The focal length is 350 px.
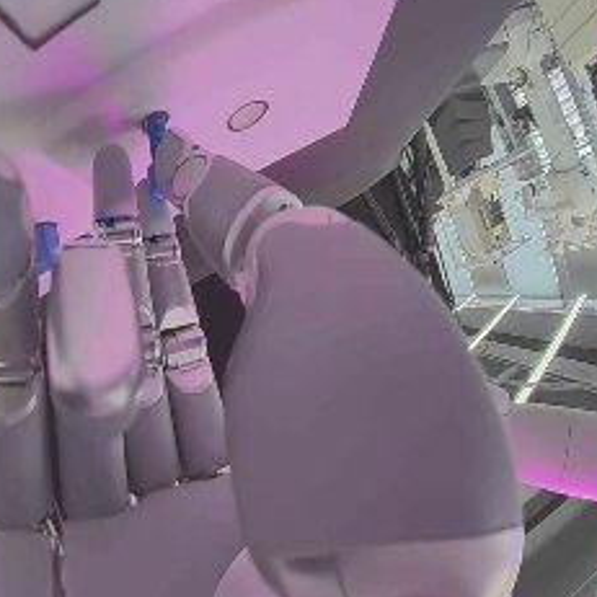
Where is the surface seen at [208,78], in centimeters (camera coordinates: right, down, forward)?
(-3.3, -6.8, 12.0)

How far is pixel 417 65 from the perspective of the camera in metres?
0.225

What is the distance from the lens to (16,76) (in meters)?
0.068

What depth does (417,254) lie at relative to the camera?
70.5 centimetres

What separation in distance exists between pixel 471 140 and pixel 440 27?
187.6 cm

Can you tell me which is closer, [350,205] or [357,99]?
[357,99]

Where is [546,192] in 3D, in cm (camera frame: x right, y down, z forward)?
(242.3, -76.0, 290.3)

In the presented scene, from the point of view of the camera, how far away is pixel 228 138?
0.172 metres

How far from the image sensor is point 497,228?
10.752ft

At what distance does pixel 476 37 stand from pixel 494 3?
1.63 inches

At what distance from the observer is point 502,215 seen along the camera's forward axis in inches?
129.07

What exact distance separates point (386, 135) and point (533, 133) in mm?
3425

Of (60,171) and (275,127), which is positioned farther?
(275,127)

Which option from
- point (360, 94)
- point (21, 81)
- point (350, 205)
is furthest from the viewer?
point (350, 205)

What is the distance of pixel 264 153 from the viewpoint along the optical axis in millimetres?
225

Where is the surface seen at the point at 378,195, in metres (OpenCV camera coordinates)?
(0.175, -0.175, 0.737)

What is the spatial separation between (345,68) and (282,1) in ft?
0.264

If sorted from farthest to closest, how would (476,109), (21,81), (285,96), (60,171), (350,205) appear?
(476,109) → (350,205) → (285,96) → (60,171) → (21,81)

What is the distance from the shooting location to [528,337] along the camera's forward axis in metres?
3.777

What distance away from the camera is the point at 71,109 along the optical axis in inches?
3.64

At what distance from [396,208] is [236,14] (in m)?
0.709

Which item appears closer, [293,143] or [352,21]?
[352,21]

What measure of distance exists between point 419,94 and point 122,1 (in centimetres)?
28.3
